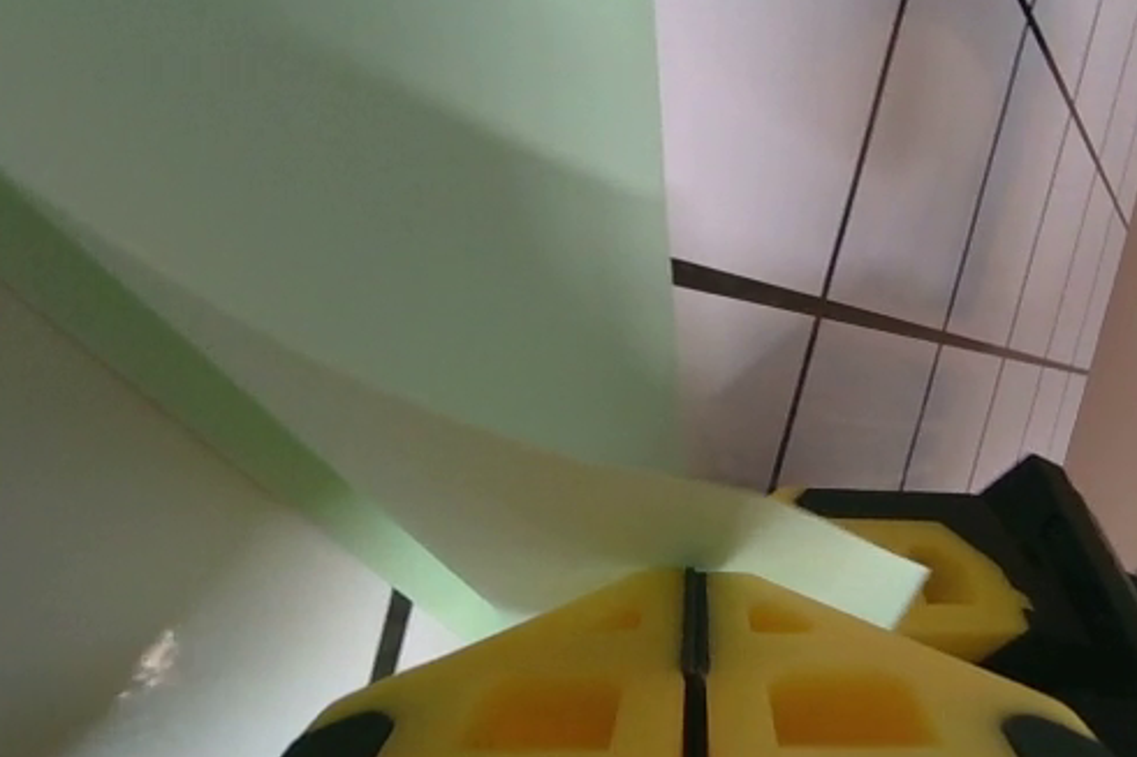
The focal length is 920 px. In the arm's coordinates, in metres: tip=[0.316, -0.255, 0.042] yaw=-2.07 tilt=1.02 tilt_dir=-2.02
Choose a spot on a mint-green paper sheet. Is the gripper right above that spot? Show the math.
Mint-green paper sheet: at (325, 177)
Going straight down, the gripper lands at: (547, 546)
Offset right in the picture ≈ -0.011 m
Offset up in the picture ≈ 0.045 m
Picture right, in the arm's axes = (cos(yaw), sin(yaw)) = (cos(-2.07), sin(-2.07)) = (-0.479, -0.878)
Picture up, in the arm's axes = (-sin(yaw), cos(yaw)) = (0.878, -0.479)
Move = offset right * picture right + offset up * picture up = -0.011 * (-0.479, -0.878) + 0.045 * (0.878, -0.479) = (0.045, -0.012) m
New position = tip + move = (0.316, -0.255) + (0.045, -0.012) = (0.361, -0.267) m
Length of the move = sqrt(0.045^2 + (-0.012)^2) = 0.047 m
Lined up (within 0.02 m)? 0.047 >= 0.02, so no
